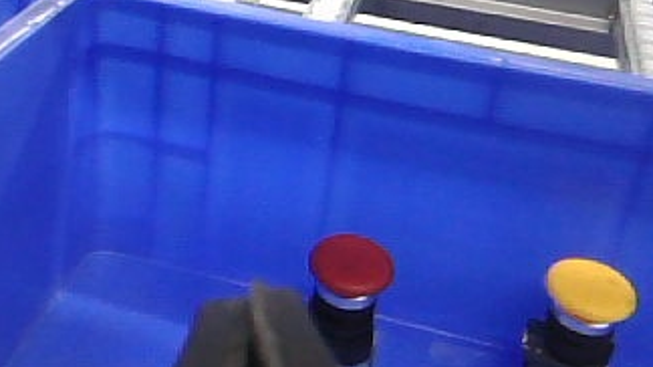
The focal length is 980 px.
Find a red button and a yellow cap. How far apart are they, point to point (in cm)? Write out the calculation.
Red button: pixel (351, 263), depth: about 43.2 cm
Yellow cap: pixel (589, 291), depth: about 42.2 cm
Gap across the image: about 10.0 cm
Depth gap = 43.2 - 42.2 = 1.0 cm
Distance = sqrt(gap across the image^2 + depth gap^2) = sqrt(10.0^2 + 1.0^2) = 10.0 cm
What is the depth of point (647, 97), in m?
0.419
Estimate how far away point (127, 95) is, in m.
0.491
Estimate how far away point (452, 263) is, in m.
0.482
